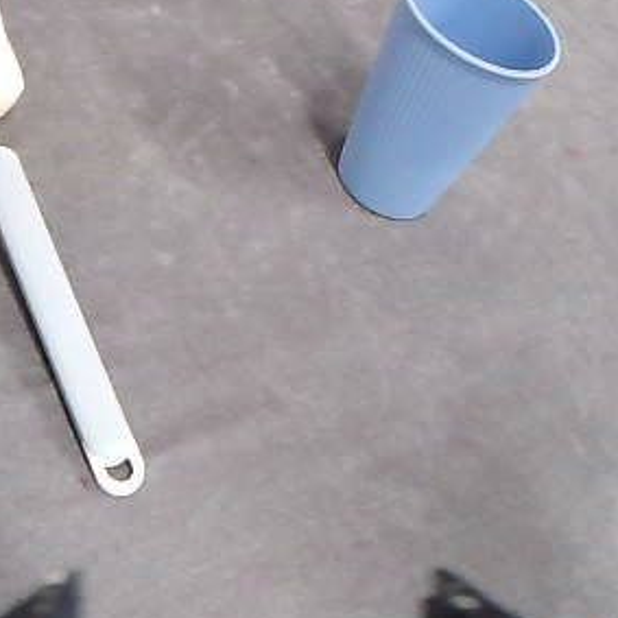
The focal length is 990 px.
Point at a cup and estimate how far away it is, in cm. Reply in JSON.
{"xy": [448, 108], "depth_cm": 45.3}
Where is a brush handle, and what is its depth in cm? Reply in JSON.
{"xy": [94, 409], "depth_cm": 38.1}
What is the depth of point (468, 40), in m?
0.499
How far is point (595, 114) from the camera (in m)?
0.662
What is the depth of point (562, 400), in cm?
49.3
